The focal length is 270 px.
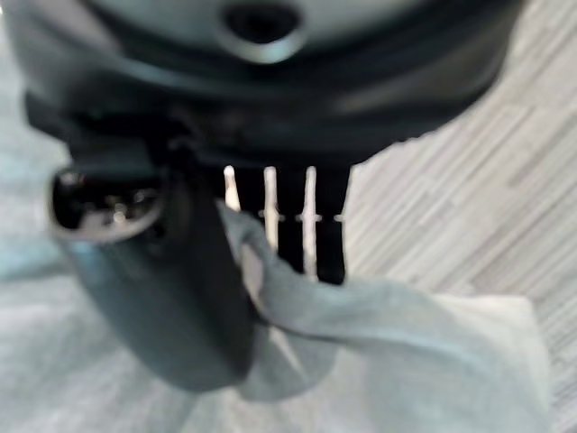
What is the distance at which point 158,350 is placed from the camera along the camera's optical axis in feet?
0.214

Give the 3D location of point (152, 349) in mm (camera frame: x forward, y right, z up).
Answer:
(65, -32, -29)

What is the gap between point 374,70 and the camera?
0.153 ft

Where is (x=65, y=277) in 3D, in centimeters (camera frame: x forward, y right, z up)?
(8.4, -6.9, -1.6)

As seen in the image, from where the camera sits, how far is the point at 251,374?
0.279ft

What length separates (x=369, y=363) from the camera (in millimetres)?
94

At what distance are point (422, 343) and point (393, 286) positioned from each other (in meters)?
0.022

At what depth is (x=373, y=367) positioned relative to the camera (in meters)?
0.094

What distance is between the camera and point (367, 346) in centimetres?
9.6

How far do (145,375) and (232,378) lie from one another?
24mm

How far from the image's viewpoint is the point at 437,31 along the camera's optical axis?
4.3 centimetres

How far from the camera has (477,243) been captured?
2.298 feet

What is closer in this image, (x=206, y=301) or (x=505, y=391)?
(x=206, y=301)

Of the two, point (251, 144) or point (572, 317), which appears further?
point (572, 317)

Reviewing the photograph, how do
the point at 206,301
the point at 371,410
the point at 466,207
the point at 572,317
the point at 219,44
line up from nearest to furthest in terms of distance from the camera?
the point at 219,44 → the point at 206,301 → the point at 371,410 → the point at 572,317 → the point at 466,207

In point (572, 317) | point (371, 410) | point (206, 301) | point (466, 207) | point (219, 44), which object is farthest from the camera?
point (466, 207)

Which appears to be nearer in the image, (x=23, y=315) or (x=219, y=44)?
(x=219, y=44)

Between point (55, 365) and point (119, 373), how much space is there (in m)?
0.018

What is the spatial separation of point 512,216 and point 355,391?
763 mm

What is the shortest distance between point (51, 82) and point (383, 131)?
66 mm

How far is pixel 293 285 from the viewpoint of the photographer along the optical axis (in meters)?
0.096

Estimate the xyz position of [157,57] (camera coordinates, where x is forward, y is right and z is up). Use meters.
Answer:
(0.044, -0.021, 0.027)

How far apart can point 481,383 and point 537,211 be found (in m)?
0.705
